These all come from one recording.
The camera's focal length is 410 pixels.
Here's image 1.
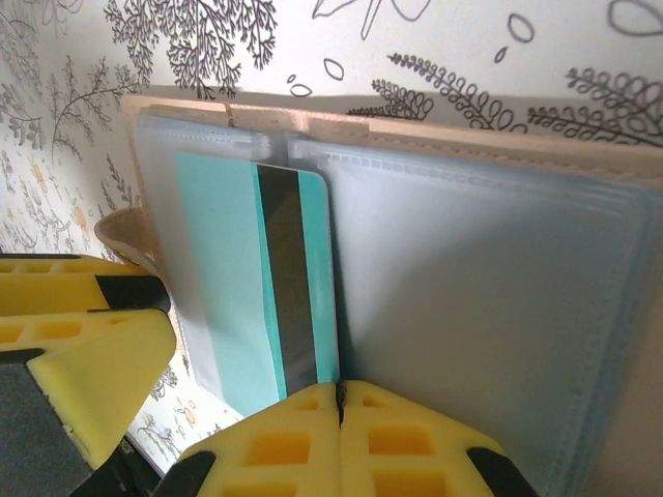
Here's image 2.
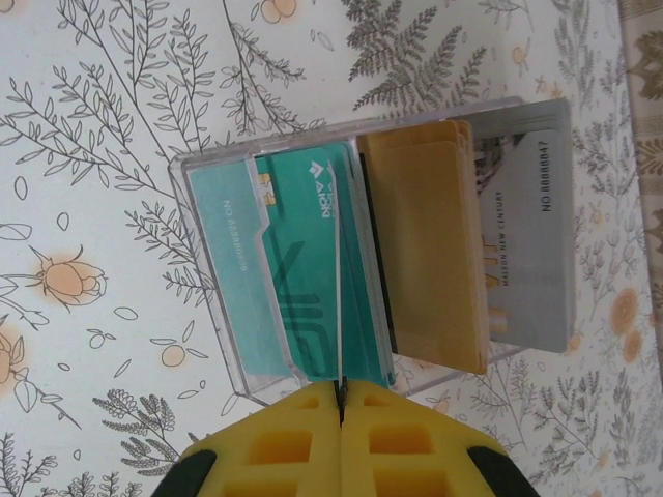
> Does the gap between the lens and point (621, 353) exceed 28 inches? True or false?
False.
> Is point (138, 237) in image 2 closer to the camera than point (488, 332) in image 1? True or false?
False.
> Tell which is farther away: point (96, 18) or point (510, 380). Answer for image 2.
point (510, 380)
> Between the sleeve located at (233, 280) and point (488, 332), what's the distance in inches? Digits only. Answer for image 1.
2.6
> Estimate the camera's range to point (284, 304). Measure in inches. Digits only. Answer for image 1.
3.8
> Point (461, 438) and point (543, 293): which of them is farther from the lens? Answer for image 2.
point (543, 293)
